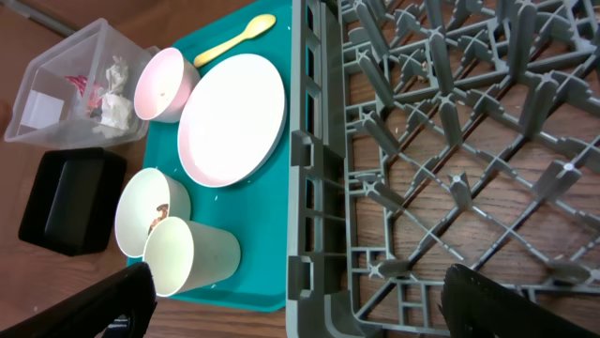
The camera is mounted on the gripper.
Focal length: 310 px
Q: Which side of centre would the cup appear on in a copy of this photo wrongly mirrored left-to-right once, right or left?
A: right
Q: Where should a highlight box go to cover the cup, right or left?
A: left
